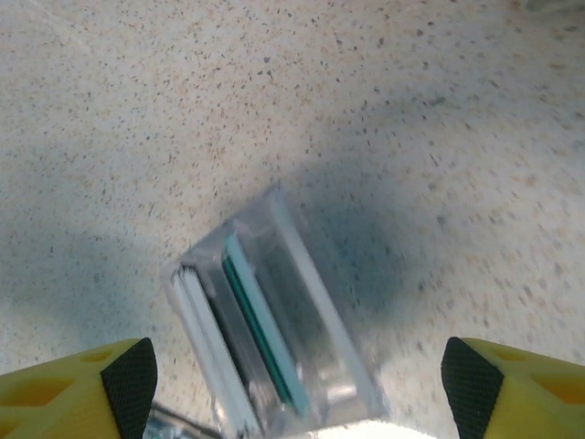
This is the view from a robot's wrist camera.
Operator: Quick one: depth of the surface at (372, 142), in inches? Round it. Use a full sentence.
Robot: Measured from the camera, the surface at (372, 142) is 8 inches away.
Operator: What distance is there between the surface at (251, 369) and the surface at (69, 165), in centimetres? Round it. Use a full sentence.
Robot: Taking depth into account, the surface at (251, 369) and the surface at (69, 165) are 25 centimetres apart.
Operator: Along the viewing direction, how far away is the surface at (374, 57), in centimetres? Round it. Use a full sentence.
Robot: The estimated depth of the surface at (374, 57) from the camera is 20 centimetres.
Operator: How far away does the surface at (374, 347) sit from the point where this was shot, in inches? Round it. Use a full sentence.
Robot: The range from the camera to the surface at (374, 347) is 8 inches.
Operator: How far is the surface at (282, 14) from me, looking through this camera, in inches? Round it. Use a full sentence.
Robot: Seen from the camera, the surface at (282, 14) lies at a depth of 9 inches.
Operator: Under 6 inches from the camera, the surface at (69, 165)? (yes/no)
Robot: No.
